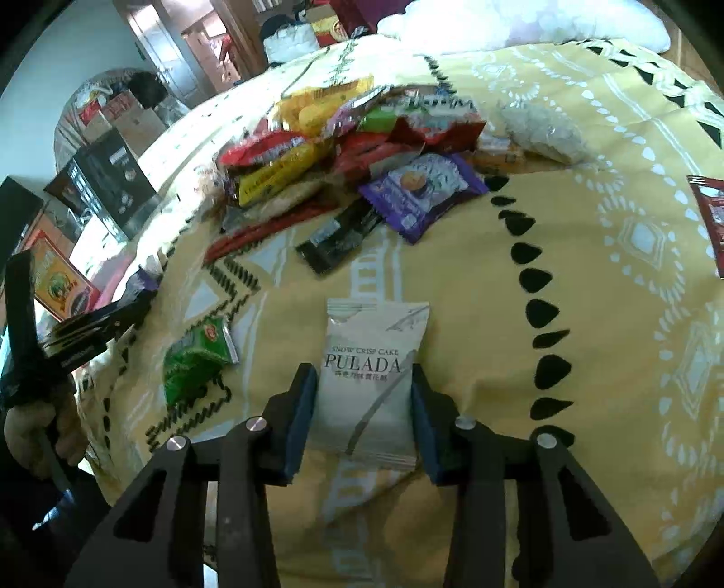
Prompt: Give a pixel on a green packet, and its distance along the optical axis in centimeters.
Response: (195, 358), 12.9 centimeters

